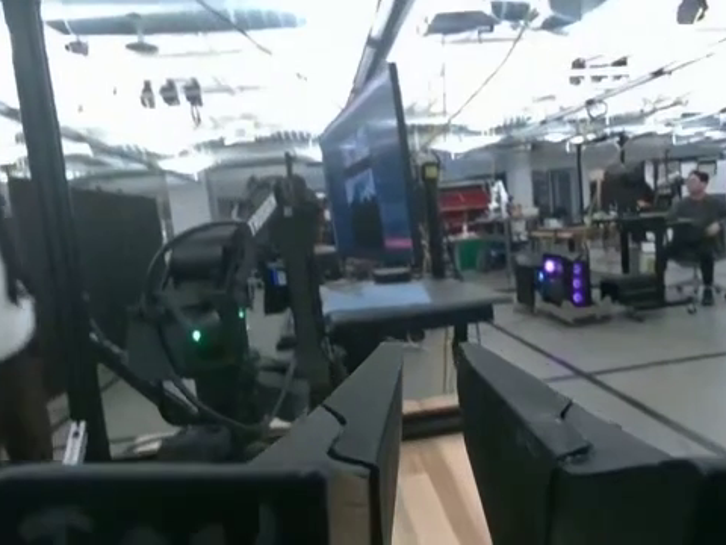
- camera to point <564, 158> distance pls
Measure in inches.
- 211.8 in
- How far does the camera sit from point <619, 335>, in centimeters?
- 404.7 cm
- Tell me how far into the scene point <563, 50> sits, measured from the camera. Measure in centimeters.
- 490.6 cm
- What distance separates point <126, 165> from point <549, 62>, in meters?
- 4.373 m
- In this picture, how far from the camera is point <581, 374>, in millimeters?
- 3338 mm
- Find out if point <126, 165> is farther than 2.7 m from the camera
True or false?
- True
